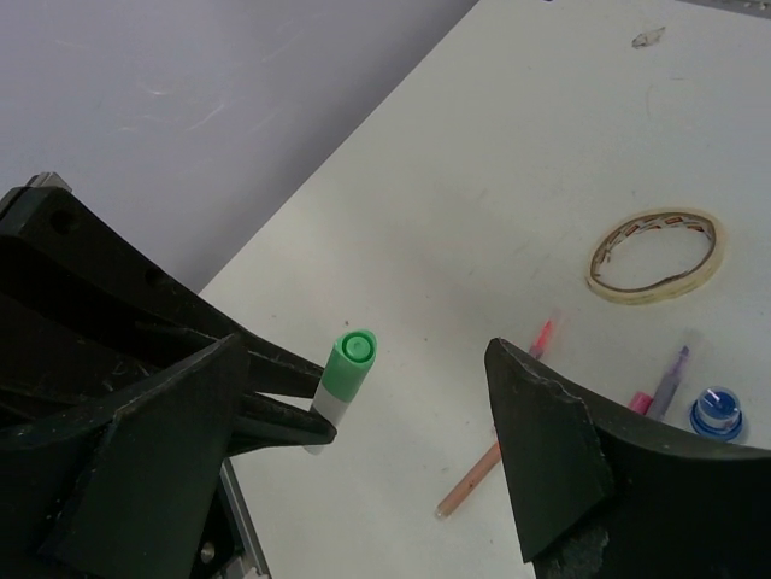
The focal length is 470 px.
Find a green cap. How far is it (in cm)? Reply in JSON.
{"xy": [352, 358], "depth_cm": 13.0}
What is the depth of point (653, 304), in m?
0.38
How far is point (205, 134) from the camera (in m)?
0.63
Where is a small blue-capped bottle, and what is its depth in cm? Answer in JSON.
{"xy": [716, 410], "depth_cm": 22.3}
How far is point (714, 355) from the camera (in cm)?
34.3
